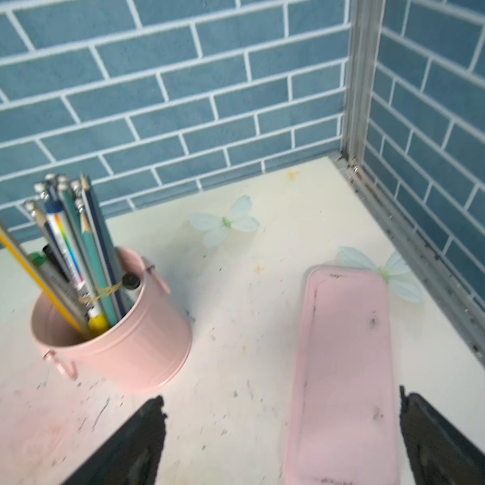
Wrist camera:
If the hand keeps moving straight where it points, how far until the fingertips are level with the pink case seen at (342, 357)? Report lengths in cm. Roughly is fine. Answer in a sentence. Along the tool axis, the pink case sits beyond the tool tip by 13 cm.
Please say if the pink case is on the left or right of the tool. Answer in a sentence. From the hand's current position, the pink case is to the right.
